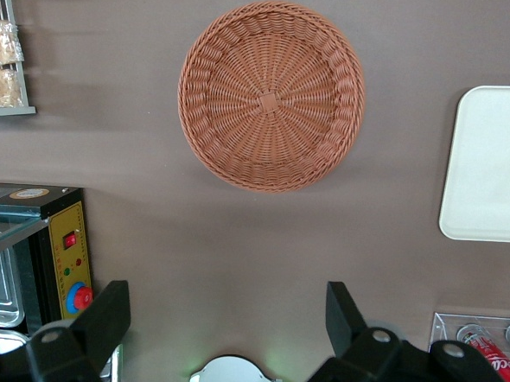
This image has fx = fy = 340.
Depth-wise, along the approach, the basket @ (270, 95) lies in front of the fingers by 42.7 centimetres.
In the photo, the basket @ (270, 95) is found to the right of the gripper.
